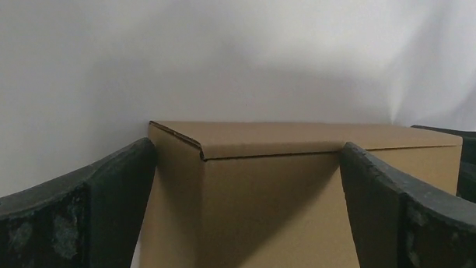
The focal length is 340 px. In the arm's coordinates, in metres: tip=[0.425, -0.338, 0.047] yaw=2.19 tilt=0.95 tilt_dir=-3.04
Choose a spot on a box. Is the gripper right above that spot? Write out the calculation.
Box: at (246, 228)
Where the gripper would land: (246, 145)
Offset right in the picture ≈ -0.013 m
Offset up in the picture ≈ -0.028 m
Picture right, in the arm's axes = (cos(yaw), sin(yaw)) = (cos(2.19), sin(2.19)) = (-0.580, 0.814)
Picture up, in the arm's axes = (-sin(yaw), cos(yaw)) = (-0.814, -0.580)
Move = offset right * picture right + offset up * picture up = -0.013 * (-0.580, 0.814) + (-0.028) * (-0.814, -0.580) = (0.030, 0.006) m
Target = tip + move = (0.425, -0.338) + (0.030, 0.006) = (0.455, -0.332) m
Length of the move = sqrt(0.030^2 + 0.006^2) = 0.031 m
Lined up (within 0.02 m)? 0.031 >= 0.02, so no
